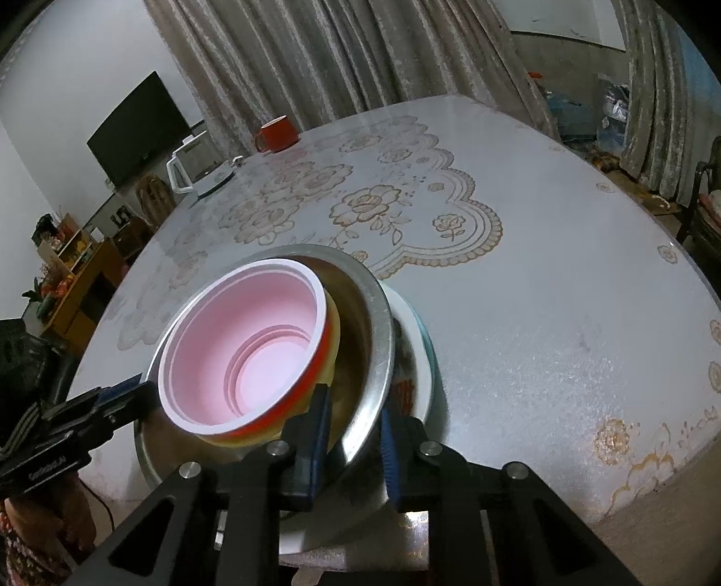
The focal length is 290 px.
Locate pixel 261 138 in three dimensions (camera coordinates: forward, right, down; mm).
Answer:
(710, -278, -447)

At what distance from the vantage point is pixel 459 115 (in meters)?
0.515

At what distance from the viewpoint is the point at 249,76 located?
1.377m

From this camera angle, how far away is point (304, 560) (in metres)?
0.112

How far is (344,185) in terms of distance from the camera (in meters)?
0.405

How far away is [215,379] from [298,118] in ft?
6.326

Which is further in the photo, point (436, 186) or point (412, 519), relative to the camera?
point (436, 186)

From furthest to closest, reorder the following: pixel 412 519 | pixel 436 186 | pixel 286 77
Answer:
pixel 286 77 → pixel 436 186 → pixel 412 519

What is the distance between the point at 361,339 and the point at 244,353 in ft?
0.295

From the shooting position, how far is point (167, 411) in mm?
118

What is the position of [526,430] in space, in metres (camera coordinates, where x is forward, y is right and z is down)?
(0.130, 0.095, 0.076)

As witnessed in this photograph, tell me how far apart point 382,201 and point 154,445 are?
0.329 meters

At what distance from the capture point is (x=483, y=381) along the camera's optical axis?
0.524 ft

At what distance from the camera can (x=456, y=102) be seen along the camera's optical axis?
606 mm

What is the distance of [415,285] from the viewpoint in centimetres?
22.9

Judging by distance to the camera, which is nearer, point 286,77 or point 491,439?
point 491,439

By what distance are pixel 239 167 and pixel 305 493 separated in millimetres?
925

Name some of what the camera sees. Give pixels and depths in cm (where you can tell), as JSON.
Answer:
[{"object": "table", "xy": [547, 340], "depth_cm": 16.1}, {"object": "television", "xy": [134, 126]}]
